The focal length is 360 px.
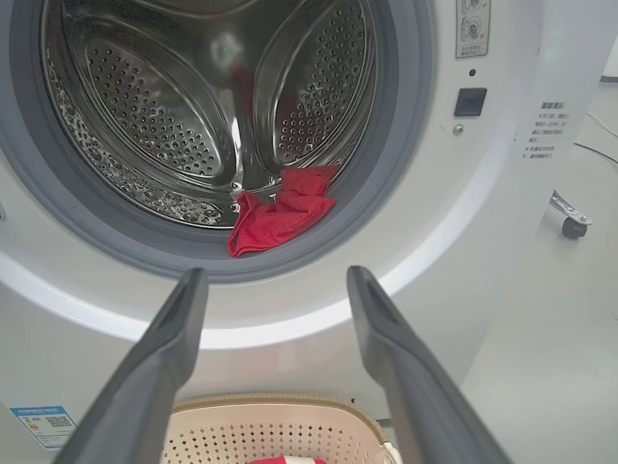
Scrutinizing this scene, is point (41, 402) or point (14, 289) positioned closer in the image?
point (14, 289)

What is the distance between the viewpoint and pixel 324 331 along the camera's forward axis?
1.281 ft

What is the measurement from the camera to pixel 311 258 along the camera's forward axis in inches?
13.66

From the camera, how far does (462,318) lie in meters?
0.41

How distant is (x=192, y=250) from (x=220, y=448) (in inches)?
10.78

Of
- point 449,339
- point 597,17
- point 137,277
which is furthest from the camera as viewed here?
point 449,339

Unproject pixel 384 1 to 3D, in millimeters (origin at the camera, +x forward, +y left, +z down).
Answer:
(239, -50, -152)

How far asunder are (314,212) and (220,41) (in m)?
0.34

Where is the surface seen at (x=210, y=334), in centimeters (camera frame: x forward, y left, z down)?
(36.7, 10.5, 11.0)

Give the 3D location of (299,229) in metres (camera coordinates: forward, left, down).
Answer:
(0.334, 0.009, -0.002)

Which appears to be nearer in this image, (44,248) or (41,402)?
(44,248)

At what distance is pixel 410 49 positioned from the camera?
25.2 cm

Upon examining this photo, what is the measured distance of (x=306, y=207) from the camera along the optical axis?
33.1cm

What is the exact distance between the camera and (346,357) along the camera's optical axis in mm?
426

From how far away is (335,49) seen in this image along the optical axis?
559 millimetres

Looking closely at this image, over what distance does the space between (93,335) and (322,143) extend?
469 mm

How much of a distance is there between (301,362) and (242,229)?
0.18 meters

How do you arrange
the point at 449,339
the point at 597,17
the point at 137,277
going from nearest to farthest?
1. the point at 597,17
2. the point at 137,277
3. the point at 449,339

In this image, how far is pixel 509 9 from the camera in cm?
24.8

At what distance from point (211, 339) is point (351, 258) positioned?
0.562 feet

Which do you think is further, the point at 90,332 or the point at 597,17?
the point at 90,332

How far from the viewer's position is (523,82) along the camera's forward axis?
0.879 ft

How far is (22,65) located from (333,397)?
0.48 metres
